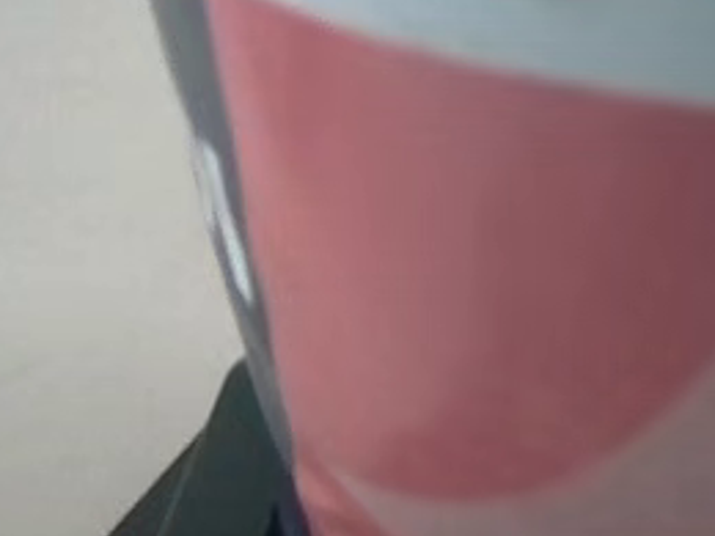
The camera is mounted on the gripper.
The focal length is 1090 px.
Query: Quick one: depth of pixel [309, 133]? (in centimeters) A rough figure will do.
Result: Depth: 5 centimeters.
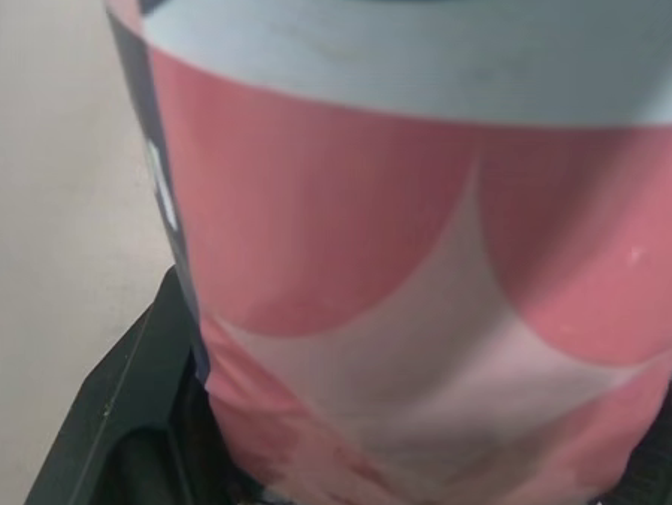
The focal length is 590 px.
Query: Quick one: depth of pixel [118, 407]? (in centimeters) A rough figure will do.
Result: Depth: 6 centimeters.
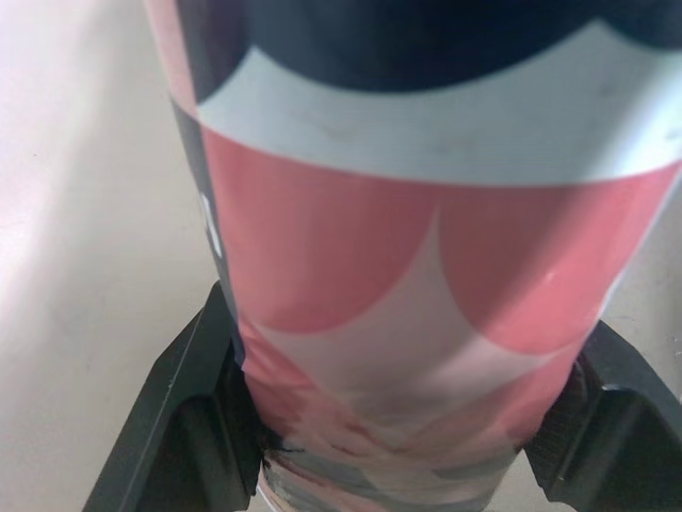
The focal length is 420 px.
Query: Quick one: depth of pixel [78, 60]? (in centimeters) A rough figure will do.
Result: Depth: 16 centimeters.
